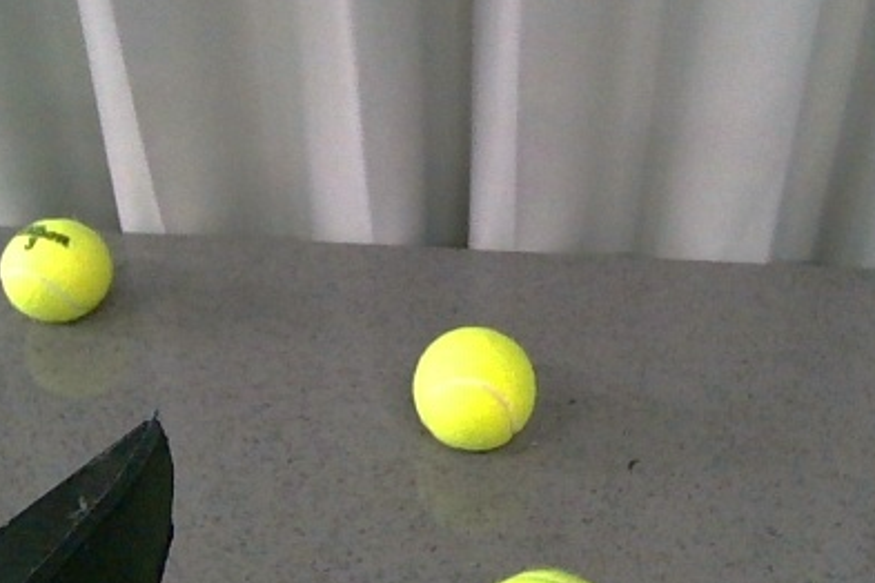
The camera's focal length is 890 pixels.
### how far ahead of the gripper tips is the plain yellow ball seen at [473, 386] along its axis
I'd say 291 millimetres.

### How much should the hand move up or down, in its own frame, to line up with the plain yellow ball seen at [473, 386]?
Move the gripper 223 millimetres down.

